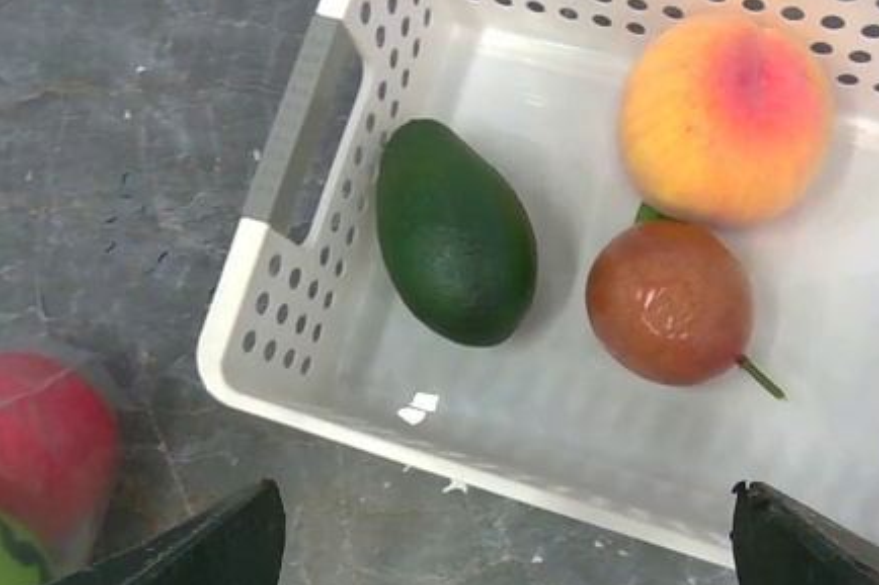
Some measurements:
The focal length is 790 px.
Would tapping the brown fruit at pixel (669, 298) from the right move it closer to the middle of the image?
yes
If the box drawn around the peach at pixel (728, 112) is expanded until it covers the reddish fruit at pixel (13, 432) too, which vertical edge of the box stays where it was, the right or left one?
right
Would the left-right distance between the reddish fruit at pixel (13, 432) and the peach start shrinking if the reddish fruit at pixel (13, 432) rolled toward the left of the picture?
no
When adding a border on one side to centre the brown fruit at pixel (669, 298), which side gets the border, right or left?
right
